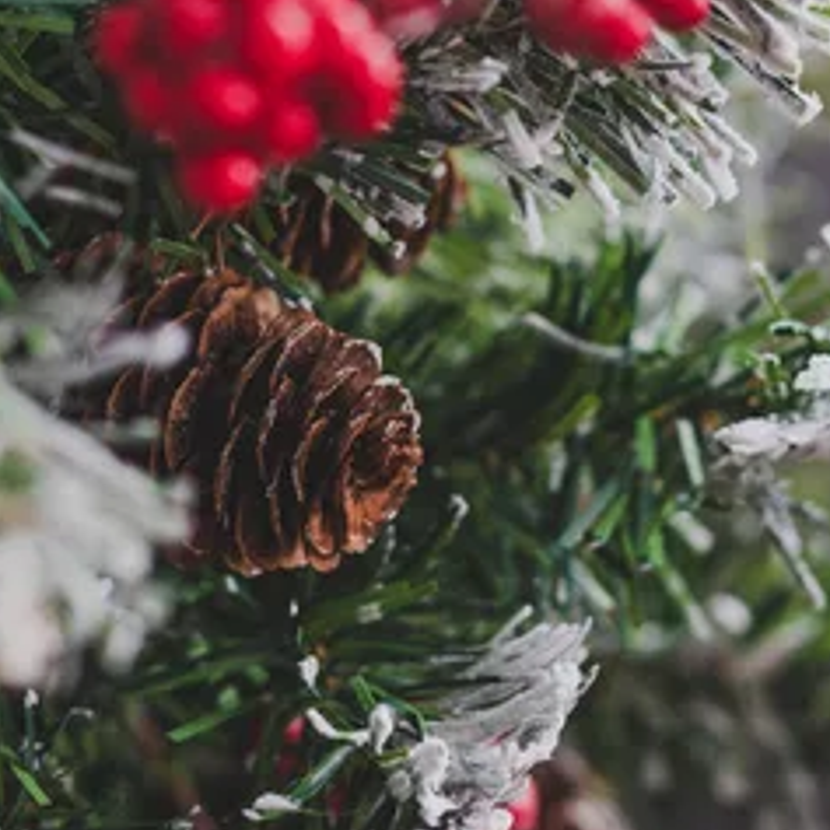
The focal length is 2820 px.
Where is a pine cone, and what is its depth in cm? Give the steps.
Position in the image: (260, 418)
Edges: (89, 246), (376, 530)
Apparent size = √((376 - 89)² + (530 - 246)²) = 404 px
Physical size ≈ 5.2 cm
Depth = focal length · physical size / apparent size = 2820 · 5.2 / 404 = 36.3 cm
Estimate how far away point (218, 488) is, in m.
0.363
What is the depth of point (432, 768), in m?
0.356
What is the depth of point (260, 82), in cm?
29.7
